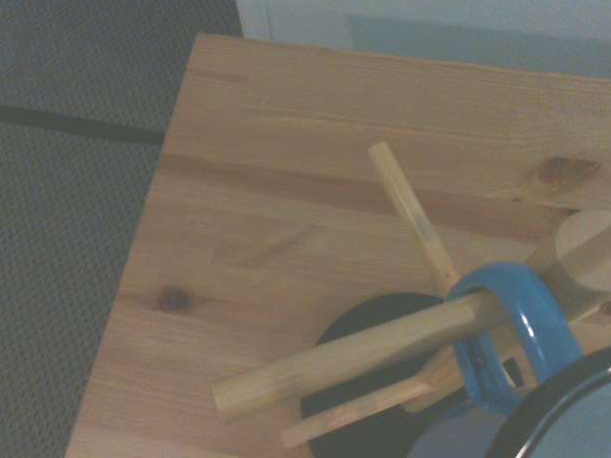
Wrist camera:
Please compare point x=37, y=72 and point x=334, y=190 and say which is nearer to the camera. point x=334, y=190
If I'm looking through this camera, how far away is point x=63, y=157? approximately 145 cm
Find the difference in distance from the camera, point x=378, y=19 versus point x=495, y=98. approximately 42 cm
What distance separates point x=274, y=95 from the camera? approximately 55 cm
